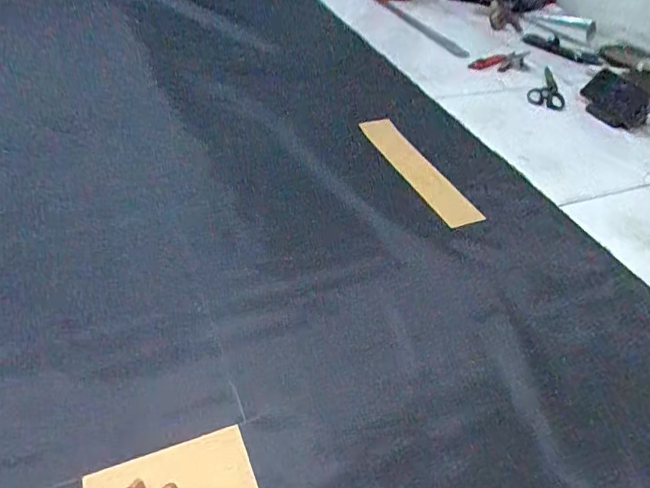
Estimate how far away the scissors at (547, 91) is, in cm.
117.5
